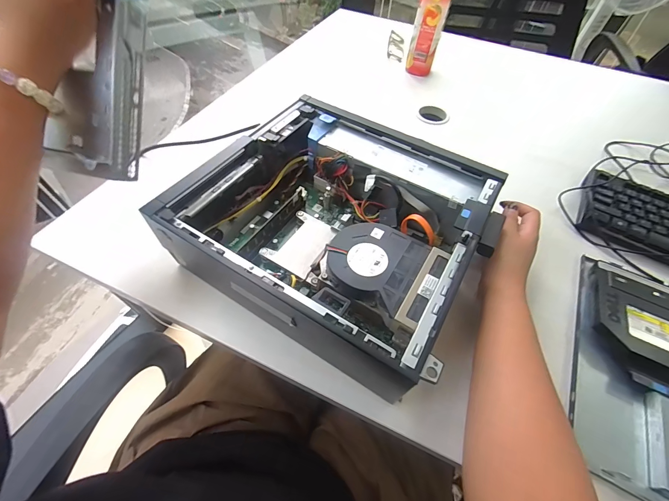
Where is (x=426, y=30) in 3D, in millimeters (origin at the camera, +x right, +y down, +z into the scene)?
(190, -457, 637)

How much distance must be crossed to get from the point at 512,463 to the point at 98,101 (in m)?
0.469

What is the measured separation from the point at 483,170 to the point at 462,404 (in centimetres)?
27.4

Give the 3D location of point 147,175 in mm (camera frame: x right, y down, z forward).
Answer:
(-313, -126, 516)

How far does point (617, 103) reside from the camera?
33.55 inches

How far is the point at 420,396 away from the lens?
0.321 meters

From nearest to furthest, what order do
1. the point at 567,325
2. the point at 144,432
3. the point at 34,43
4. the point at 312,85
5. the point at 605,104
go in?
the point at 34,43
the point at 567,325
the point at 144,432
the point at 312,85
the point at 605,104

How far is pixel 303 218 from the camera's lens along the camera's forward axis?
413 mm

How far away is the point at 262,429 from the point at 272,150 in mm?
401

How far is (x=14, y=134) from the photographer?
25.3 centimetres

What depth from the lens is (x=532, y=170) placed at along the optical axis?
0.530m

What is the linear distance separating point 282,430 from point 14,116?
18.44 inches

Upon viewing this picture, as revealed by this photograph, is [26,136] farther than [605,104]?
No

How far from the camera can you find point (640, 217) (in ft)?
1.457

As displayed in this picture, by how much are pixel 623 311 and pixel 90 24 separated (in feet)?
2.002

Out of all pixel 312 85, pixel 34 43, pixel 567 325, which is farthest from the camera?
pixel 312 85

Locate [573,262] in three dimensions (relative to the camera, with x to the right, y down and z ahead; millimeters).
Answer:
(325, 17, 420)

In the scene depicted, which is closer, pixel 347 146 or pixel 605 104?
pixel 347 146

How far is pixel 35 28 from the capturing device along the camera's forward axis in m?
0.245

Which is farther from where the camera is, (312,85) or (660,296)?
(312,85)

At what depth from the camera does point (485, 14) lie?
0.912 m

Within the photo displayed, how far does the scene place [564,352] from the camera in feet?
1.136

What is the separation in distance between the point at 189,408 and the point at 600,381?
0.539 metres
